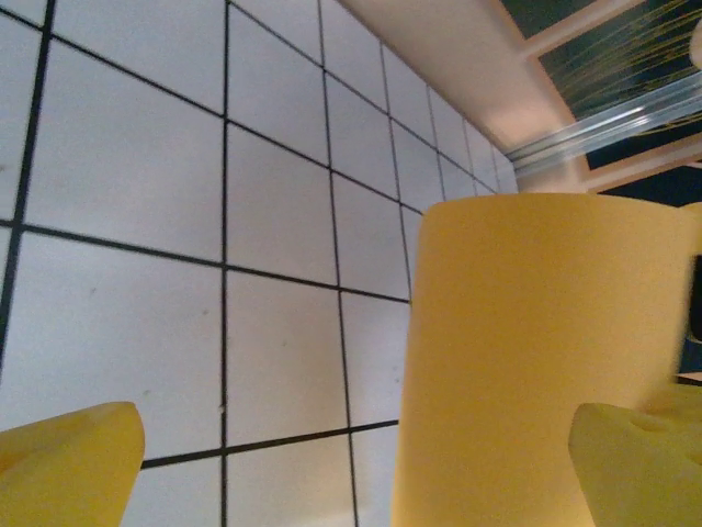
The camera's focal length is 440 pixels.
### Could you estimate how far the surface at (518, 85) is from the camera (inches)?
24.8 inches

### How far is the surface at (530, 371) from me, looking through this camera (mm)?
139 millimetres

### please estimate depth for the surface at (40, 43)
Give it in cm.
20.3 centimetres

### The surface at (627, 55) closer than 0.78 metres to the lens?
Yes

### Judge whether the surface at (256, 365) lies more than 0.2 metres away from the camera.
Yes

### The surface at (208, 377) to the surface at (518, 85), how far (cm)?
60.7 centimetres

